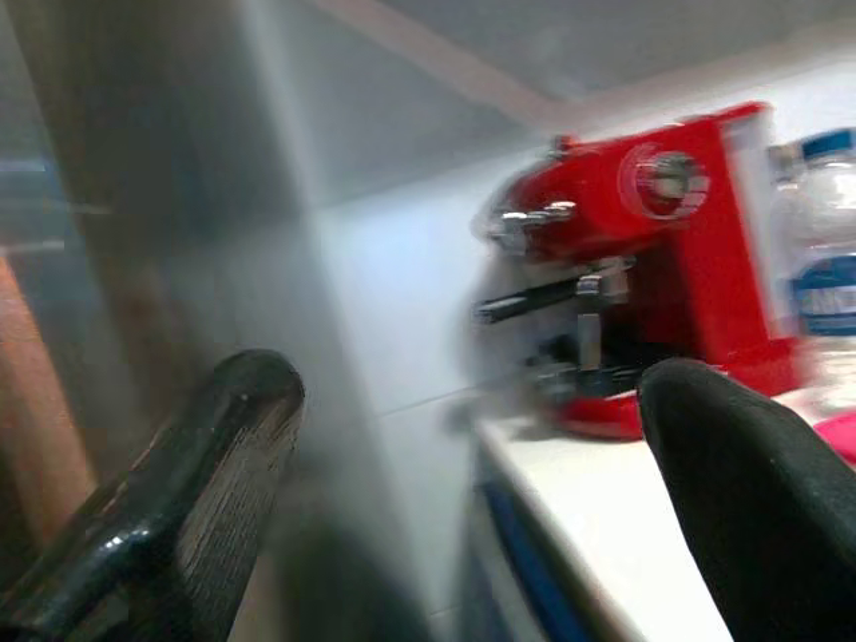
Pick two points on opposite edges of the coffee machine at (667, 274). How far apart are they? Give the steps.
Physical size ≈ 28.8 cm
Endpoints: (475, 310), (771, 256)
Size in the image = √((771 - 475)² + (310 - 256)²) = 301 px
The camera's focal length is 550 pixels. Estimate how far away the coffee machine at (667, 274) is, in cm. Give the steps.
Depth = focal length × physical size / size in the image = 550 × 28.8 / 301 = 52.6 cm
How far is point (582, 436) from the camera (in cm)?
54.9
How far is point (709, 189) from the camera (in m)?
0.494
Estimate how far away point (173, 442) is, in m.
0.067
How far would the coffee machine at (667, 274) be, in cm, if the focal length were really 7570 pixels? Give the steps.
Depth = focal length × physical size / size in the image = 7570 × 28.8 / 301 = 724.3 cm
